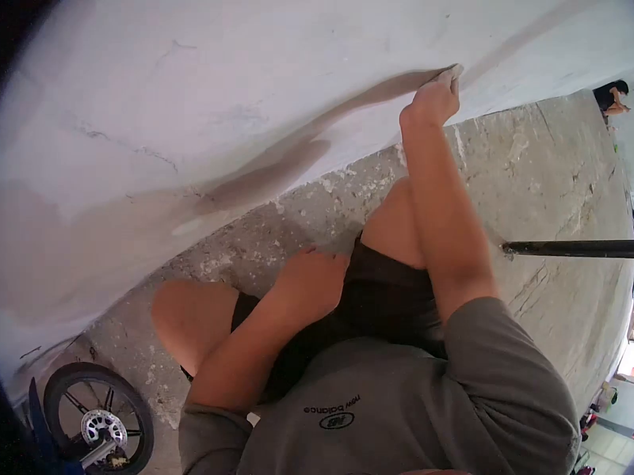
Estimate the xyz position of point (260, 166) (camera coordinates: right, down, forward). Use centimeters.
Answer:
(-9.9, -12.0, 40.0)

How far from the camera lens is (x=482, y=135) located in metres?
0.83

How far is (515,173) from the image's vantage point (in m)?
0.87

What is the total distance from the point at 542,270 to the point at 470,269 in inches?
46.71

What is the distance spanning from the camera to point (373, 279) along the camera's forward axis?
393 mm

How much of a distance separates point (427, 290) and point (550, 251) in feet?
2.85

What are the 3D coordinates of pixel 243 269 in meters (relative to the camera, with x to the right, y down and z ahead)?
(-0.219, 0.094, 0.702)

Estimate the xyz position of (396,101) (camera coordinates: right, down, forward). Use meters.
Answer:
(0.130, -0.238, 0.362)

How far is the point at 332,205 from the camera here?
2.453ft

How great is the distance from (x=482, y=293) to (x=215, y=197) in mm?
439

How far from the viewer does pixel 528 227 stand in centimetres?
86.5

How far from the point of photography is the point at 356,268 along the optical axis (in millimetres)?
423

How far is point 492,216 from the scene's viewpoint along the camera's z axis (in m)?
0.83

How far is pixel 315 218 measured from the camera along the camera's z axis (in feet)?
2.41

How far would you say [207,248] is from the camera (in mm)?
682

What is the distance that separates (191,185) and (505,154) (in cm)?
124.2

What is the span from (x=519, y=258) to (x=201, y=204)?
1233 millimetres
